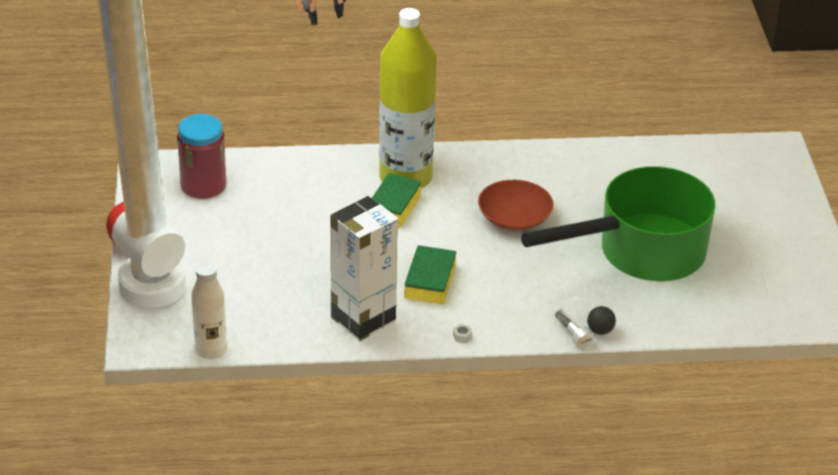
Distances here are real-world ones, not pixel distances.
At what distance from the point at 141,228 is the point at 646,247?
2.486 ft

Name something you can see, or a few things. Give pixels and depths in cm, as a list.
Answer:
- bottle [209,313]: 273.3 cm
- bowl [515,204]: 307.9 cm

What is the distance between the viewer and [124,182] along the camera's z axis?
2750 millimetres

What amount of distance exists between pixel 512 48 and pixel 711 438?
1460 mm

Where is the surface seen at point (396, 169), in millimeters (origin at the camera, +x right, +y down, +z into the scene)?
(-36, -109, 3080)

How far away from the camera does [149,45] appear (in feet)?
16.40

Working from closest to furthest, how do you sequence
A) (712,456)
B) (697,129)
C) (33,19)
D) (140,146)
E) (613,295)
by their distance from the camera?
(140,146), (613,295), (712,456), (697,129), (33,19)

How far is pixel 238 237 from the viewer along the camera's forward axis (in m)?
3.01

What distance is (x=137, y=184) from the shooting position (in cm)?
274.1

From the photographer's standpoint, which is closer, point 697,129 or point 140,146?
point 140,146

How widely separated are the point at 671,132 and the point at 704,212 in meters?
1.78

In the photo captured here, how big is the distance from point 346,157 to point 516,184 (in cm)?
29.3

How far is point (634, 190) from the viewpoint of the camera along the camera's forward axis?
3034mm

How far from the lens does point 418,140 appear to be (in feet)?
9.99

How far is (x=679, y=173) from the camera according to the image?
3.01 m

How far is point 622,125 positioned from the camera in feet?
15.66

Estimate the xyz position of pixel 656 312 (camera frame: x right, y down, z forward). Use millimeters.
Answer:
(358, 112, 2891)

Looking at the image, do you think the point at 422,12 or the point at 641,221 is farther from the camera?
the point at 422,12
